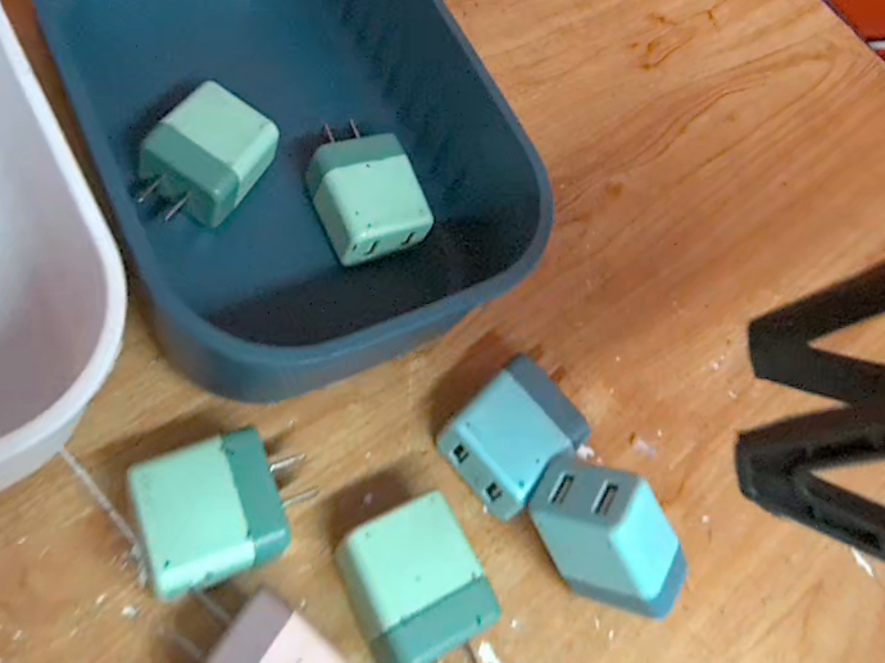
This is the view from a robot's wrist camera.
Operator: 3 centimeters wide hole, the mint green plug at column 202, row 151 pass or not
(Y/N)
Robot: N
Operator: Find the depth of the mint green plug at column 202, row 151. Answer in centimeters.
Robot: 34.9 centimeters
